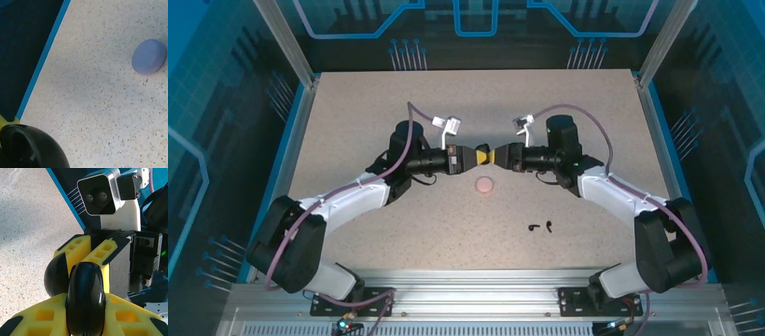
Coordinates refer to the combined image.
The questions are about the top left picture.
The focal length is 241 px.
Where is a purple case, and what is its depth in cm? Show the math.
Position in the image: (149, 56)
Opposite edges: (140, 73), (157, 40)
Size in the image = sqrt((157 - 140)^2 + (73 - 40)^2) = 37 px
Real size: about 4.6 cm
Depth = focal length * real size / size in the image = 241 * 4.6 / 37 = 30.0 cm
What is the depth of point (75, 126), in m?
0.447
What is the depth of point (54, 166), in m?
0.082
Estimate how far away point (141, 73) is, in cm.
32.2
